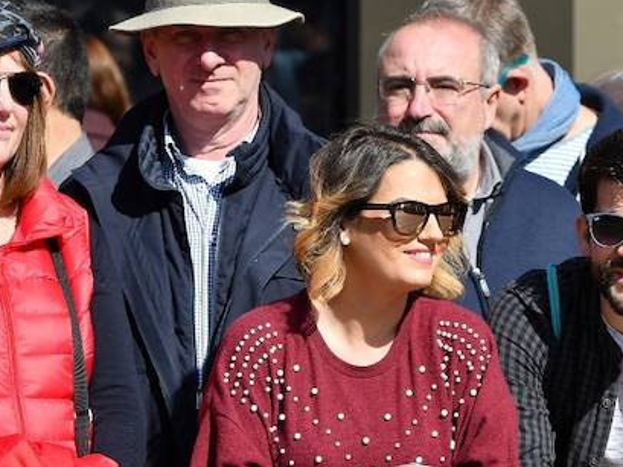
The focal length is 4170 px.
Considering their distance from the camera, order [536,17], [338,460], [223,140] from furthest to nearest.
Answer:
[536,17], [223,140], [338,460]

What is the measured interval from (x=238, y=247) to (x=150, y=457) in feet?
1.83

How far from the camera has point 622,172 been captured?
910cm

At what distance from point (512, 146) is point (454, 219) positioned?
11.2 feet

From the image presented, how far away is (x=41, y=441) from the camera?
887 cm

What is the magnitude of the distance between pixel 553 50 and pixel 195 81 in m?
6.54

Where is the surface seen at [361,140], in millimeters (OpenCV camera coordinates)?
(108, -200, 8973)

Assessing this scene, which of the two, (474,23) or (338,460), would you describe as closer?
(338,460)

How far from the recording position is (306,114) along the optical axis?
60.9 ft

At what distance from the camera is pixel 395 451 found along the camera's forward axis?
856cm

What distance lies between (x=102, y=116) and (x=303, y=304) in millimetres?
6030

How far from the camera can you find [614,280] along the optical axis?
29.8ft

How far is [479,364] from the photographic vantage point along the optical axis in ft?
28.7

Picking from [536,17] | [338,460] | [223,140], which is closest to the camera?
[338,460]

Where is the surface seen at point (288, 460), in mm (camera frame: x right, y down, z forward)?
(-47, 468, 8588)

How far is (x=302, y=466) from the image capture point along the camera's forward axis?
857cm

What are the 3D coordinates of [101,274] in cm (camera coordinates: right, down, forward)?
(-47, 9, 941)

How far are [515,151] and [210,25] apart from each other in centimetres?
234

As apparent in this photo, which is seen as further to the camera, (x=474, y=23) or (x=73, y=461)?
(x=474, y=23)

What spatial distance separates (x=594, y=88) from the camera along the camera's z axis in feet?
47.1

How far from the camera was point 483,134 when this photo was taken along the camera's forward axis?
11.2 m

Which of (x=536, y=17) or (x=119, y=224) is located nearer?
(x=119, y=224)

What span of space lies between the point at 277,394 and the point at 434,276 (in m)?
0.58
